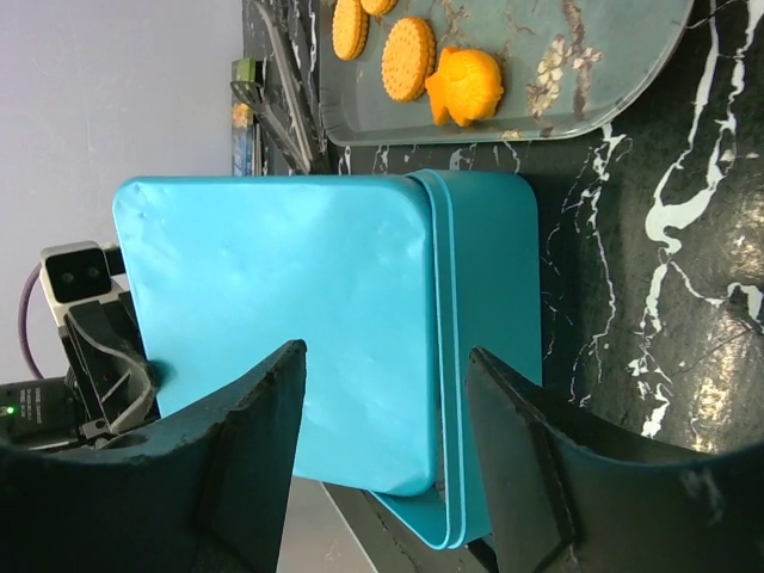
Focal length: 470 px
Operator: Which way should the camera pan to bring the grey translucent patterned tray at 579,59 to the centre of the view, left or right?
Robot: right
Operator: If someone crossed the orange fish-shaped cookie over to the gripper's opposite side, would it move left or right as seen by the camera?
Robot: left
